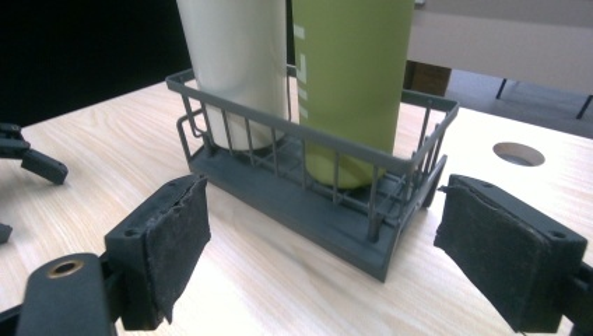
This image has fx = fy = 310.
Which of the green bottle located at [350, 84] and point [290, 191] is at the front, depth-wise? The green bottle located at [350, 84] is nearer the lens.
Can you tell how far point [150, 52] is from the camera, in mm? About 838 mm.
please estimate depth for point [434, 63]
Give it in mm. Its depth is about 1553 mm.
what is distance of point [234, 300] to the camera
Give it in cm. Approximately 21.2 cm.
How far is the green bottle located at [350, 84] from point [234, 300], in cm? roughly 16.3 cm
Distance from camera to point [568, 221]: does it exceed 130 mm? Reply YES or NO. YES
